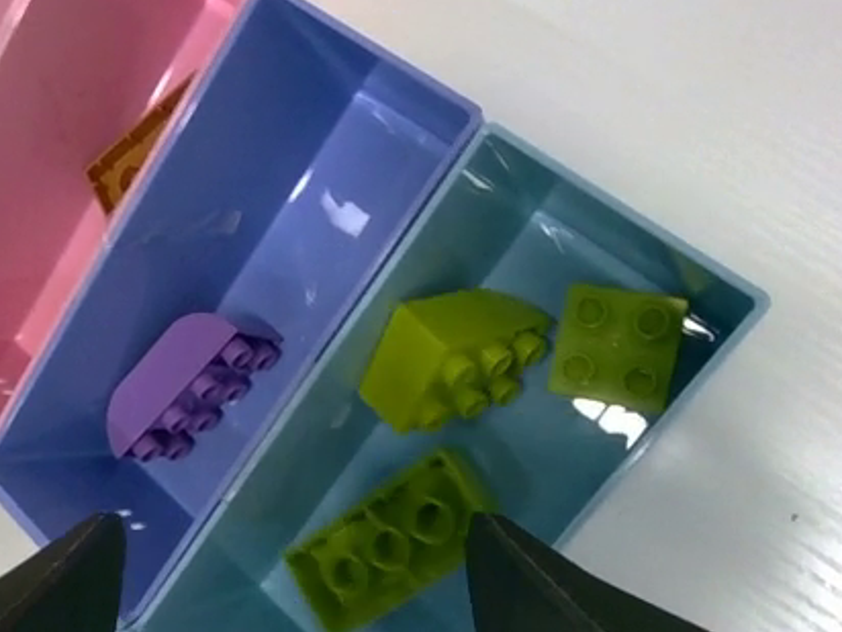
To move the view from the green brick at pixel <618, 336> over to the green lego at pixel <401, 538>, should the camera pan right or left? Return JSON.
Answer:
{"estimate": "left"}
Slicing the image top to bottom at a point between the green lego at pixel <401, 538> and the green brick at pixel <618, 336>, would the green brick at pixel <618, 336> be in the right or left half? Return JSON.
Answer:
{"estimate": "right"}
